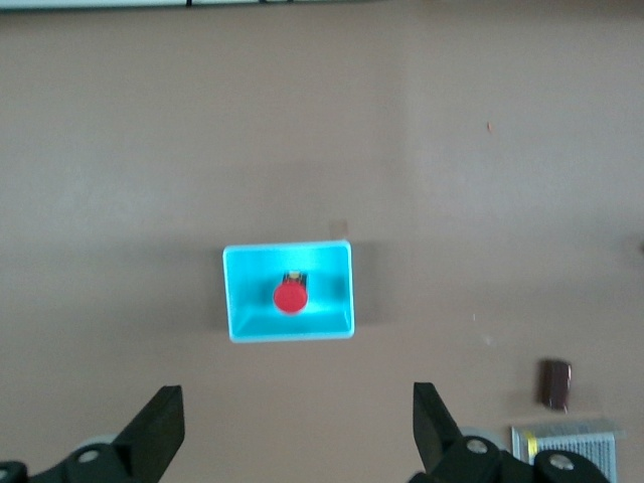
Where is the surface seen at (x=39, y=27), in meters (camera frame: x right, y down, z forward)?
(-0.355, -0.271, 0.482)

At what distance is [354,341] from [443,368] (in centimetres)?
12.5

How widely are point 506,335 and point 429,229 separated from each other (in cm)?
17.7

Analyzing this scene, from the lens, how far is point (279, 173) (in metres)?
0.498

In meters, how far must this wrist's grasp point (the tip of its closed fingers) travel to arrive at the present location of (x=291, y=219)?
0.354

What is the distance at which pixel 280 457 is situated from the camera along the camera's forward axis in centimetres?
54.0

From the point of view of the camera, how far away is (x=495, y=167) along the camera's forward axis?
49.3 cm

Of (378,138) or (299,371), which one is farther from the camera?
(299,371)

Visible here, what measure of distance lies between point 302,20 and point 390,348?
433mm

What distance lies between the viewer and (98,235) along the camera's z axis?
0.510 meters

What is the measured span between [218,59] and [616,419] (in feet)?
2.320

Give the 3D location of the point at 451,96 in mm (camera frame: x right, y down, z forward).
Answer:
(157, -187, 484)

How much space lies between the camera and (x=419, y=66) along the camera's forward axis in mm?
480

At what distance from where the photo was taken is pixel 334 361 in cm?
52.4

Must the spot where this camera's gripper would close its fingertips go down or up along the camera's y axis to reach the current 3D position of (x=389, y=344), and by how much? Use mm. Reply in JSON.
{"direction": "down", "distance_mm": 70}

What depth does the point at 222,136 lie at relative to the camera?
493 mm

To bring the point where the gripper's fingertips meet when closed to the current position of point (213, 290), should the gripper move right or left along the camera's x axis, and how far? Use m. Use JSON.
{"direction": "left", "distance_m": 0.137}

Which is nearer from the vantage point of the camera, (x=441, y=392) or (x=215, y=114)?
(x=215, y=114)

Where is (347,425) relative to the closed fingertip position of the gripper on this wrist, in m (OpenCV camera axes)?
(0.041, 0.184, 0.369)

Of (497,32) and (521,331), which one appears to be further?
(521,331)

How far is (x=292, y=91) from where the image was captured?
1.594 ft

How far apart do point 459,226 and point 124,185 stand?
43.6 cm

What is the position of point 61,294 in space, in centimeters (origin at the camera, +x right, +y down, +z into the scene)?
(-35.3, 6.5, 51.9)

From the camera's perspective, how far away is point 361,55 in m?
0.480

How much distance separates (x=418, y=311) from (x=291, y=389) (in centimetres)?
20.2
